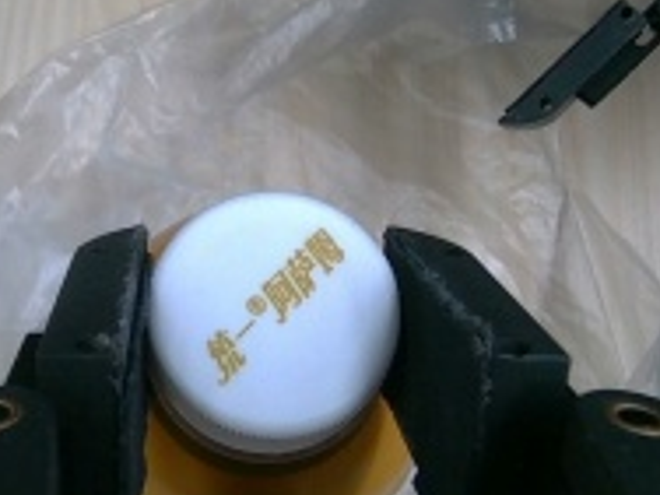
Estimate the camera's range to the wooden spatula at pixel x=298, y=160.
I don't see a wooden spatula.

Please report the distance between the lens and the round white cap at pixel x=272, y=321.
Roughly 9.0 centimeters.

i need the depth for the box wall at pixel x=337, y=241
No box wall in view, so I can't say.

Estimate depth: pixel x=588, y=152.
32.0 centimeters.

